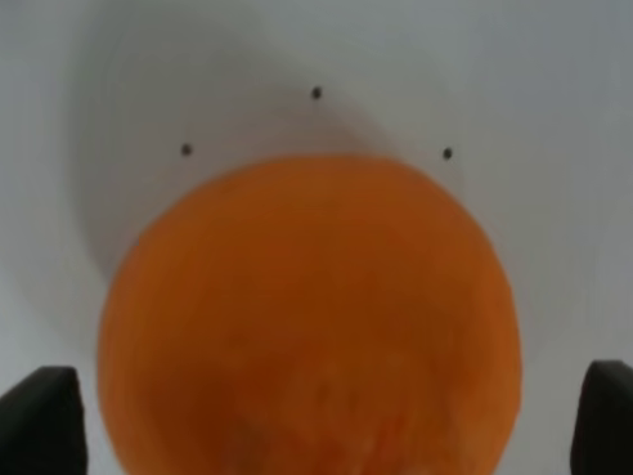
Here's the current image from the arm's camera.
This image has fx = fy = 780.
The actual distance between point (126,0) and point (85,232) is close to 53 mm.
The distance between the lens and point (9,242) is 180 mm.
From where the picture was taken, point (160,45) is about 167 mm away.
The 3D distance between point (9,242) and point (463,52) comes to 111 mm.
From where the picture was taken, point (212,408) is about 133 mm away.
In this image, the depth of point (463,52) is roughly 172 mm.
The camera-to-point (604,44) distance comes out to 173 mm.
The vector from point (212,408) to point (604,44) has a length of 115 mm.
